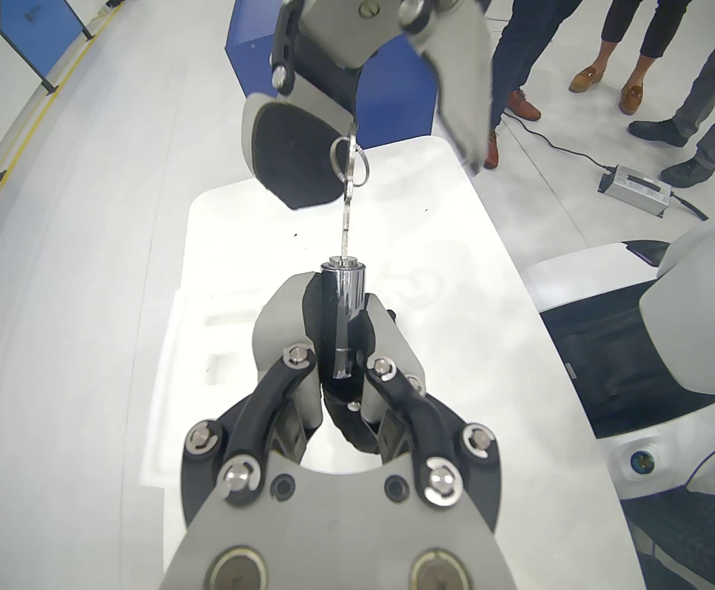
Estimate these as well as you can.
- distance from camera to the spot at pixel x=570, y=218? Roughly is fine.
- Approximately 113 centimetres.
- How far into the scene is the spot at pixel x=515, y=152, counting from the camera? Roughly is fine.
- Approximately 132 centimetres.
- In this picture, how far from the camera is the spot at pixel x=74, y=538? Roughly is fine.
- Approximately 87 centimetres.
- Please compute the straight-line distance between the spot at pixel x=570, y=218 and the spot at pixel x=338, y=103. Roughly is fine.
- Approximately 145 centimetres.
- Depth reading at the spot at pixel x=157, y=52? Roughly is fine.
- Approximately 243 centimetres.
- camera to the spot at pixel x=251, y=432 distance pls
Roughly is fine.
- Approximately 7 centimetres.
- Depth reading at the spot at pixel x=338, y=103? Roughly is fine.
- Approximately 12 centimetres.
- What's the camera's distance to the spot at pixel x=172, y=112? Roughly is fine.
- Approximately 191 centimetres.
